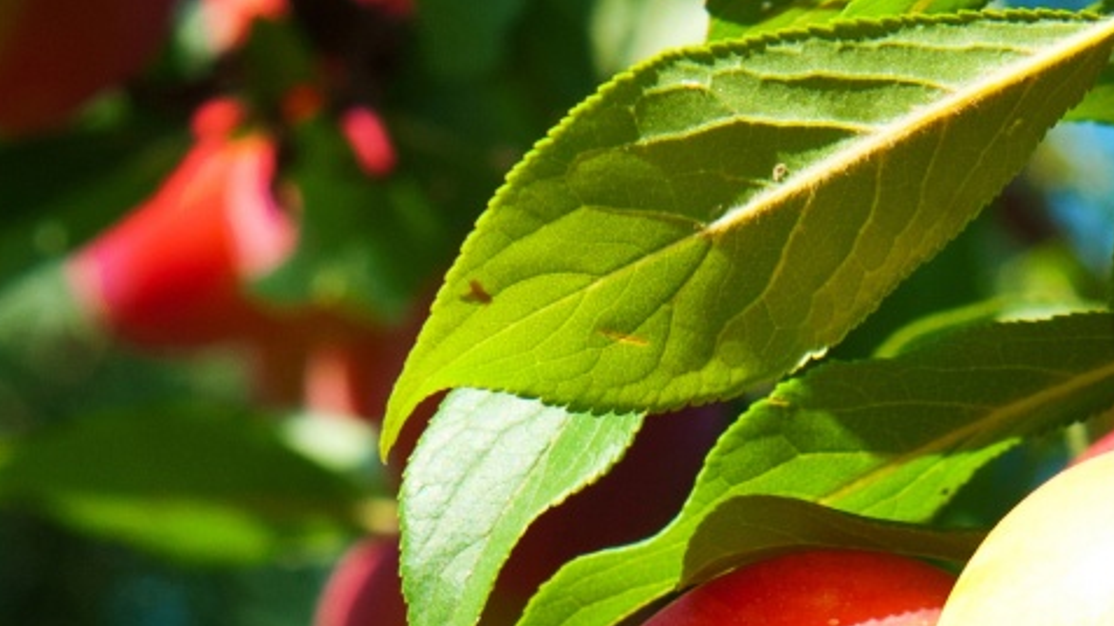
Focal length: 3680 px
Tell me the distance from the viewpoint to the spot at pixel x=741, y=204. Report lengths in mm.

Estimated at 268 millimetres.

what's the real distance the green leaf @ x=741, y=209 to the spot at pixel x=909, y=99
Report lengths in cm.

Estimated: 1.6 centimetres.

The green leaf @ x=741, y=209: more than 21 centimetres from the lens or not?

Yep

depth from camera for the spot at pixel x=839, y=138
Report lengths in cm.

27.2 centimetres or so.

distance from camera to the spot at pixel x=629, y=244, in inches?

I'd say 10.4 inches.

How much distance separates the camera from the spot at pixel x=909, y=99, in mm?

Around 274 millimetres.

